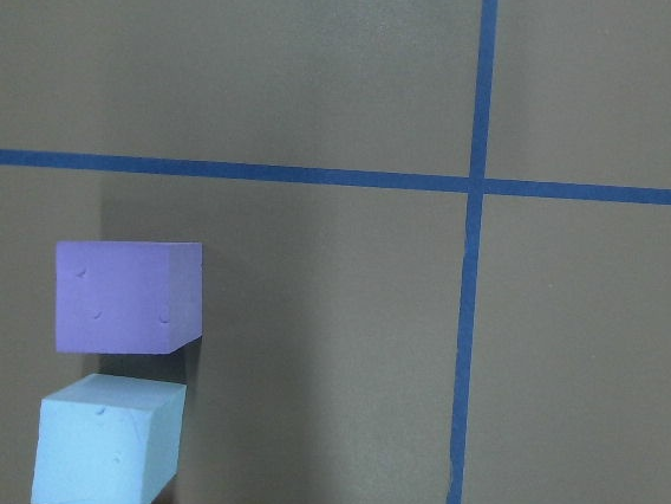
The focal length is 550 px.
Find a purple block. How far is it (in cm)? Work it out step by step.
Location: (128, 295)
Edge pixels: (56, 298), (201, 298)
Size in the image = 201 − 56 = 145 px
Real size ≈ 8.0 cm
Depth = focal length × real size ÷ size in the image = 550 × 8.0 ÷ 145 = 30.3 cm
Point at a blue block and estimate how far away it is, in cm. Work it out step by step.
Location: (105, 445)
Edge pixels: (38, 437), (179, 453)
Size in the image = √((179 − 38)² + (453 − 437)²) = 142 px
Real size ≈ 8.2 cm
Depth = focal length × real size ÷ size in the image = 550 × 8.2 ÷ 142 = 31.8 cm
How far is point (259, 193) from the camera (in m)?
0.353
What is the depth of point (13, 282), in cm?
35.2
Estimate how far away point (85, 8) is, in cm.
34.6
